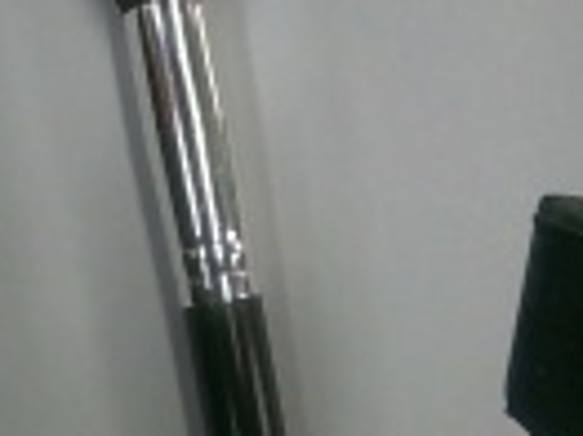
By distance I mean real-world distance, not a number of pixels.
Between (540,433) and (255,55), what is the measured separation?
0.077m

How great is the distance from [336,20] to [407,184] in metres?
0.028

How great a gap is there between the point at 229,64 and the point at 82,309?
0.045 metres

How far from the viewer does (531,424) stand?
10.7 cm

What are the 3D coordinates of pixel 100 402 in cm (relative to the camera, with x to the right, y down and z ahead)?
(-2.9, 2.8, 14.5)

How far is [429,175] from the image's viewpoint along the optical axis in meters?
0.160

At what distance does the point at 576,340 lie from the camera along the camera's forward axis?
0.100m

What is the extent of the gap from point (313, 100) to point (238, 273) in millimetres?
31

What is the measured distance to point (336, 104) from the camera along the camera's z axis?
0.159 m

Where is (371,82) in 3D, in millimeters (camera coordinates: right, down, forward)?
(12, -21, 160)

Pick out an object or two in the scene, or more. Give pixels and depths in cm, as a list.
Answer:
- brush [220,353]: 14.0 cm

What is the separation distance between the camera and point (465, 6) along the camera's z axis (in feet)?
0.540

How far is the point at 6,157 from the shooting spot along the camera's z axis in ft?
0.482

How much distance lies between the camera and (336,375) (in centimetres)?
15.3

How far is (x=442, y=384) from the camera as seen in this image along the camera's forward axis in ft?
0.513
